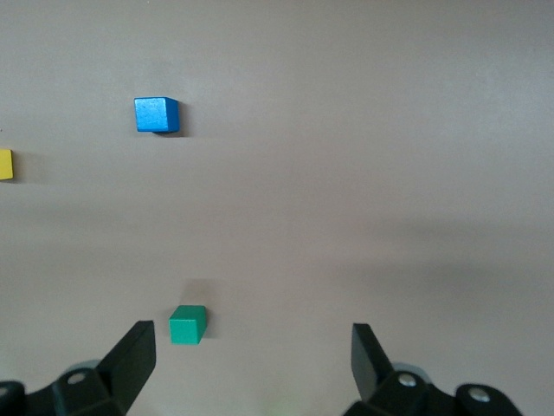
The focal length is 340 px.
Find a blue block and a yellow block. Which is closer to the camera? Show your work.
Blue block: at (157, 113), depth ~ 50.0 cm
Yellow block: at (6, 166), depth ~ 56.9 cm
Depths: 50.0 < 56.9
Closer: blue block
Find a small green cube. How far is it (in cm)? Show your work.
Position in the image: (187, 321)
Endpoints: (187, 305), (187, 344)
Span in pixels = 344 - 305 = 39 px
True span ~ 6.6 cm
Depth = focal length * true span / span in pixels = 340 * 6.6 / 39 = 57.5 cm
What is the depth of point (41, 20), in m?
0.533
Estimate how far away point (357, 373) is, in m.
0.137
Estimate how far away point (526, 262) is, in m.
0.560
